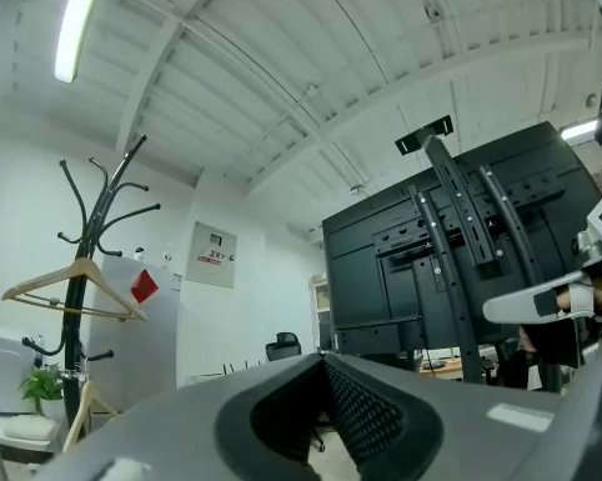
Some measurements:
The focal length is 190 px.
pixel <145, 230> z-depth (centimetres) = 145
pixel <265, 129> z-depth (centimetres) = 173
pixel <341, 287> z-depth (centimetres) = 78
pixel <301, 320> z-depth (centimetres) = 243
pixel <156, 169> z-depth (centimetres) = 174
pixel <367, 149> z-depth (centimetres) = 194
